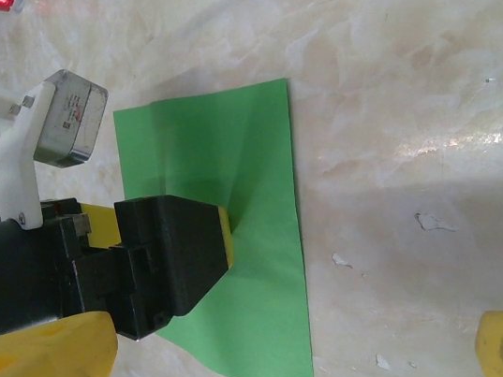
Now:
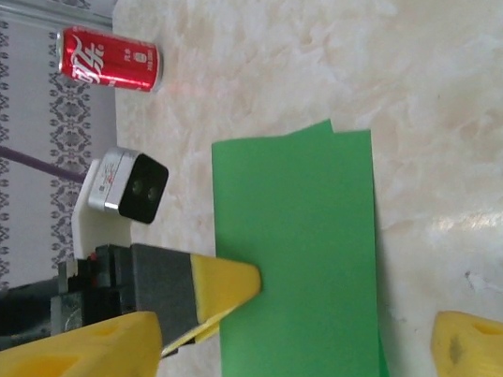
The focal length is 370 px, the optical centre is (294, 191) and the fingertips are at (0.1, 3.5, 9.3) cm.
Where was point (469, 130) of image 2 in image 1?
[422, 56]
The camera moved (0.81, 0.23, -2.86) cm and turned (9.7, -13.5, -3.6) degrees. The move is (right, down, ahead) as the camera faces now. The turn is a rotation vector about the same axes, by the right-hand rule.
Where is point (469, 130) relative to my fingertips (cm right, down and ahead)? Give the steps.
In image 1: (422, 56)
Lens distortion: small
Without the rotation = (422, 56) rotated by (-9.7, 13.5, 3.6) degrees = (529, 124)
Disparity in x = 529 − 469 = 60 px
Pixels from centre = 529 − 294 = 235 px
Depth = (focal length × move right − pixels from centre × move ahead) ÷ disparity = (370 × 0.81 − 235 × (-2.86)) ÷ 60 = (299.7 − (-672.1)) ÷ 60 = 971.8 ÷ 60 = 16.2 cm
Right of the camera = (x − centre x) × depth ÷ focal length = (469 − 294) × 16.2 ÷ 370 = 7.7 cm
Down from the camera = (y − centre y) × depth ÷ focal length = (130 − 191) × 16.2 ÷ 370 = -2.7 cm
From the fingertips = (right, down, depth) − fingertips = (7.7, -2.7, 16.2) − (0.1, 3.5, 9.3) = (7.6, -6.2, 6.9) cm
Between the fingers? no
